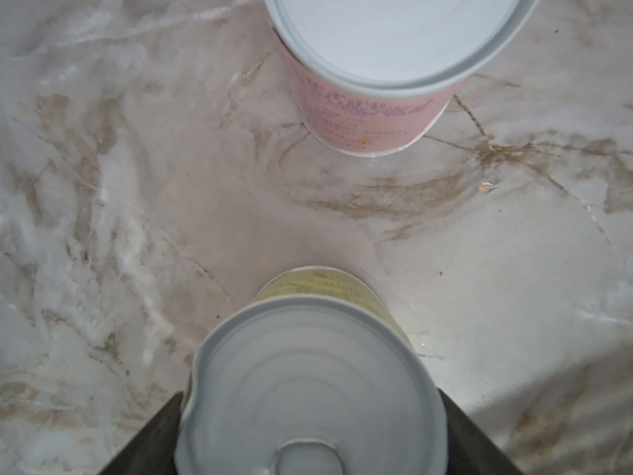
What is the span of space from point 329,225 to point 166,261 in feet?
0.278

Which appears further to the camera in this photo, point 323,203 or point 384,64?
point 323,203

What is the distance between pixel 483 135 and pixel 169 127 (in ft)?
0.489

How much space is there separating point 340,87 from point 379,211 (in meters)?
0.068

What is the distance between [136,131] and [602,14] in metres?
0.216

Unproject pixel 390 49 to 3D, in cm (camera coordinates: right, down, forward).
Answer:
(1.9, -4.6, 7.6)

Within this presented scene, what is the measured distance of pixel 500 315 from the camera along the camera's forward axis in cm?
13.3

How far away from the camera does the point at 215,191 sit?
0.140 m

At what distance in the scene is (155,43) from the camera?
0.459 feet

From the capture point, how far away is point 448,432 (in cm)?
7.3

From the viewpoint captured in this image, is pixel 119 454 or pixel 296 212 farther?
pixel 296 212

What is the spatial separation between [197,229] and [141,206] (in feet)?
0.105

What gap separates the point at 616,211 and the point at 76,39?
10.50 inches

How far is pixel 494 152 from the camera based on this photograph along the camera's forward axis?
0.131 meters

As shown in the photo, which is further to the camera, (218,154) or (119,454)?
(218,154)

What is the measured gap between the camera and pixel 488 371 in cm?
13.4

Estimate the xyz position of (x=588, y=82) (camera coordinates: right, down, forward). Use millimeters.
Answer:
(117, -62, 128)

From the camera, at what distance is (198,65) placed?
139mm

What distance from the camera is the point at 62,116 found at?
0.472 ft

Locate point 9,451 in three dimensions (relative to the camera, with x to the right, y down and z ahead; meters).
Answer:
(-0.173, 0.112, 0.151)

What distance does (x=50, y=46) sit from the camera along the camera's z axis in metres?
0.143
